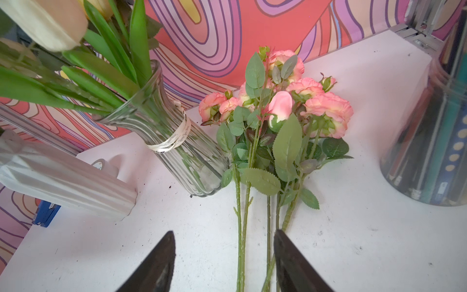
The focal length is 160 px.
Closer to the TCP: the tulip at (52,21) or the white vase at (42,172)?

the tulip

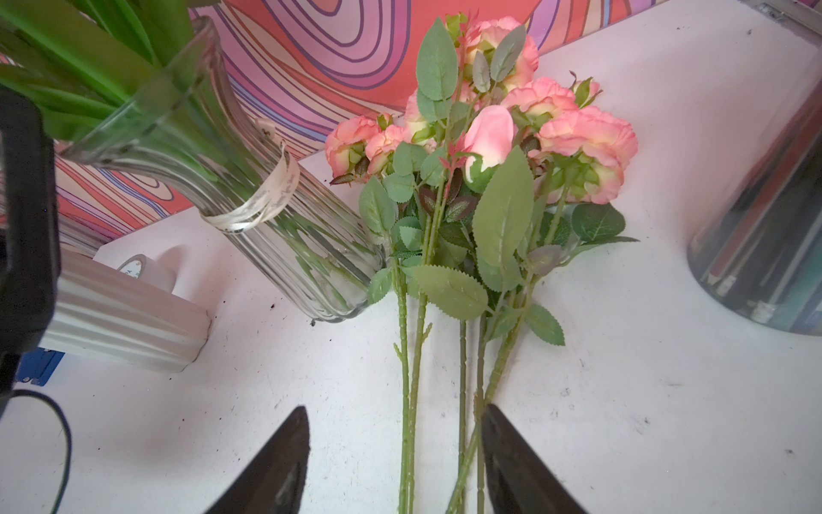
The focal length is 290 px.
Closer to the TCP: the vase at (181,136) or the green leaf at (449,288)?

the green leaf

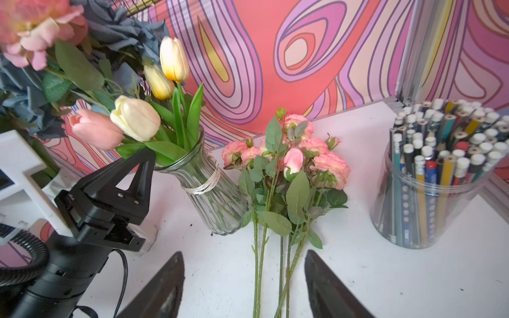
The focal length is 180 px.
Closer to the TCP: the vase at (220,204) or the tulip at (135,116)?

the tulip

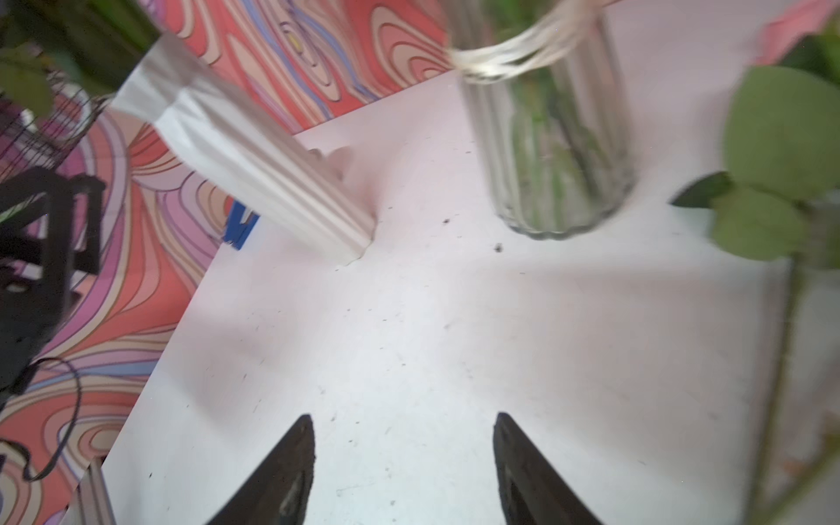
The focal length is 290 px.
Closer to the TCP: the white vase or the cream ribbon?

the cream ribbon

